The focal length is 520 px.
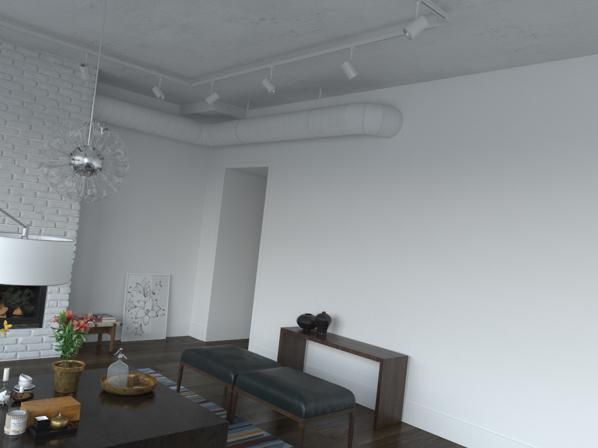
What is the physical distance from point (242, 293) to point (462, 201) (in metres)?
3.97

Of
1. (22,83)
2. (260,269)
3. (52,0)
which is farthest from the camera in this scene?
(260,269)

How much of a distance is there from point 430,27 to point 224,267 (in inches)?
185

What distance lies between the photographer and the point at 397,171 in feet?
16.9

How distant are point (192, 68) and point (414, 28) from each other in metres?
2.92

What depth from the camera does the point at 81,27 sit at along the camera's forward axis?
457 centimetres

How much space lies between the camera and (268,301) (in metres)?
6.33

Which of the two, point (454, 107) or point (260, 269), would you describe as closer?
point (454, 107)

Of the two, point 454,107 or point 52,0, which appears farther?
point 454,107

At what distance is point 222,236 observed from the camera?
7310 mm

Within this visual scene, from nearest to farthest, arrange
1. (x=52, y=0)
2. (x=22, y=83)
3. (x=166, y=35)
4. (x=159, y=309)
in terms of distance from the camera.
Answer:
(x=52, y=0) → (x=166, y=35) → (x=22, y=83) → (x=159, y=309)

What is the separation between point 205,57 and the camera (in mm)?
4999

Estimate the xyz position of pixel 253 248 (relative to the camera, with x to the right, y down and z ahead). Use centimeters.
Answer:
(-68, 37, 770)

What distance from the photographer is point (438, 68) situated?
4.60 metres

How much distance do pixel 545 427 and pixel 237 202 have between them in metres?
4.84

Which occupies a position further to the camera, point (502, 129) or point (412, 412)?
point (412, 412)

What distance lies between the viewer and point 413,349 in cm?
481

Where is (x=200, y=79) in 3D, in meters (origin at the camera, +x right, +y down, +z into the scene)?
(-1.11, -1.62, 5.79)

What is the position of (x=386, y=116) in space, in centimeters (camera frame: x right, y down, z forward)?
(85, -105, 503)

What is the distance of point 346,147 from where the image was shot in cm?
565

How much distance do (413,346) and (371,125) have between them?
7.03 feet

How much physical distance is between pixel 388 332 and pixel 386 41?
2.67 meters

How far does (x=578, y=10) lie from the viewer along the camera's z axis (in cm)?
328
